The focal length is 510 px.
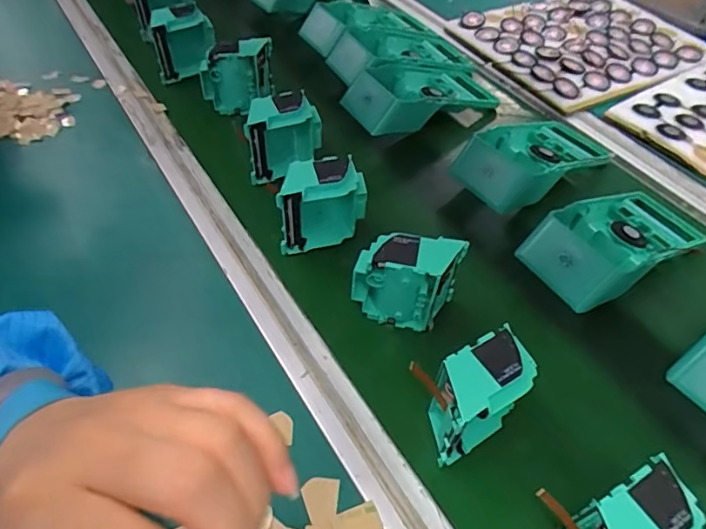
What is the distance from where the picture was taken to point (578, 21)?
75.6cm

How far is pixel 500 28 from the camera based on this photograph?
0.726m

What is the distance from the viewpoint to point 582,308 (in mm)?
413

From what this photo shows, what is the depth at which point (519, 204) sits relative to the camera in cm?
50.3

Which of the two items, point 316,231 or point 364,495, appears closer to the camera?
point 364,495

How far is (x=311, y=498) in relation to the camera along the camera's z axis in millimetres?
327

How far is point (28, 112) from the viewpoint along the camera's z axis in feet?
1.904

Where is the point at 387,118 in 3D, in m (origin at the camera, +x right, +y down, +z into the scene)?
(0.037, -0.156, 0.547)

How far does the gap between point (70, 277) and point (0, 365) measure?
0.324m

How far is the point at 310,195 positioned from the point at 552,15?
1.868ft

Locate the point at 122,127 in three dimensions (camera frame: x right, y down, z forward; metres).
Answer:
(-0.257, -0.153, 0.570)

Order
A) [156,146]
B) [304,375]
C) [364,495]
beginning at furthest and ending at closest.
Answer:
1. [156,146]
2. [304,375]
3. [364,495]

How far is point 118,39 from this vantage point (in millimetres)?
687

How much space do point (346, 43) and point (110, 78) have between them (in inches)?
11.64

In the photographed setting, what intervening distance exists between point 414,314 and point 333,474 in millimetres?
137

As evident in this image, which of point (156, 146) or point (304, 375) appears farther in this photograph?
point (156, 146)

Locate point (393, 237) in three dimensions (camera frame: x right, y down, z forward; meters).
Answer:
(0.031, -0.020, 0.387)

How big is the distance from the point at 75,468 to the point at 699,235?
21.11 inches

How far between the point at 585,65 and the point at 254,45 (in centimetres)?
42.6

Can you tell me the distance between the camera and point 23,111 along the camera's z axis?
58.1 cm

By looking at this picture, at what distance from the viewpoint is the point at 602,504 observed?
26.9cm

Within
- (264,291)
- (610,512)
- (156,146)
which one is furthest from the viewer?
(156,146)

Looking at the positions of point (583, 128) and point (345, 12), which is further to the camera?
point (345, 12)
